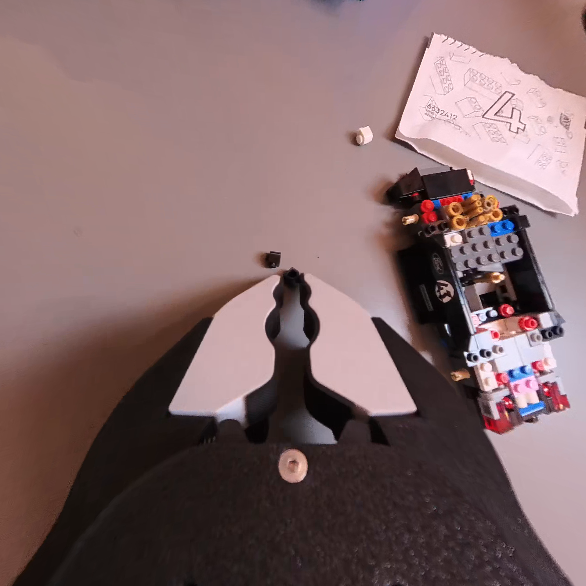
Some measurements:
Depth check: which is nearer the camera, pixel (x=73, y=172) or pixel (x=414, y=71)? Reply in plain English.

Pixel (x=73, y=172) is closest.

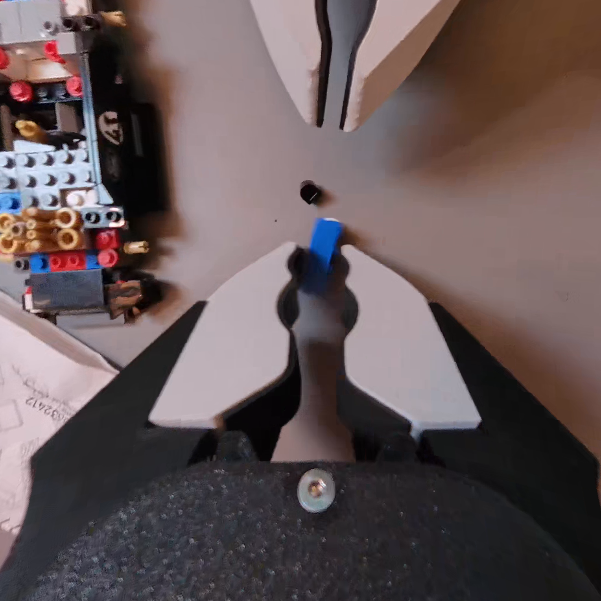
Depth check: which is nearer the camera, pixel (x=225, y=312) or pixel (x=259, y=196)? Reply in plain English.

Pixel (x=225, y=312) is closest.

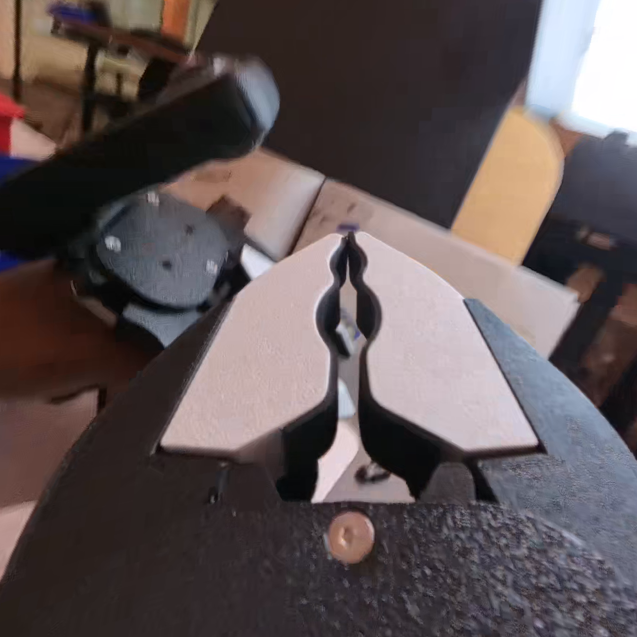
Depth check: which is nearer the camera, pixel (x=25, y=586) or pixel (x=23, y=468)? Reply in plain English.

Pixel (x=25, y=586) is closest.

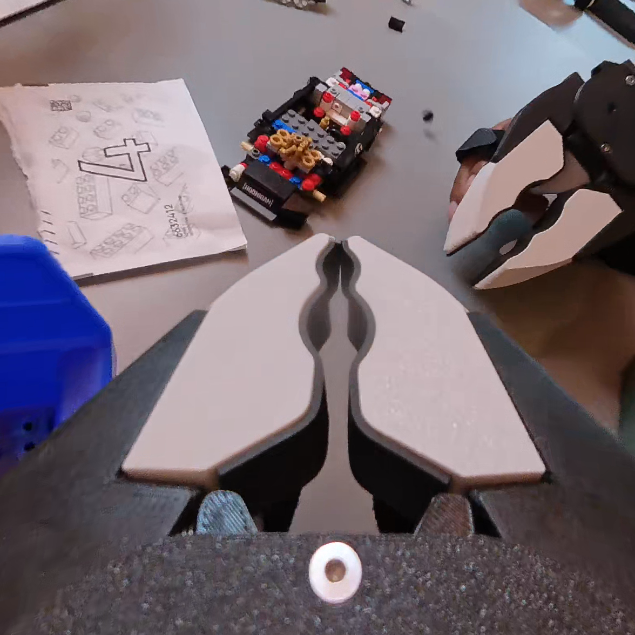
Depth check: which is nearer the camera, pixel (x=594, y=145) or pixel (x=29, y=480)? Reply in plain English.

Pixel (x=29, y=480) is closest.

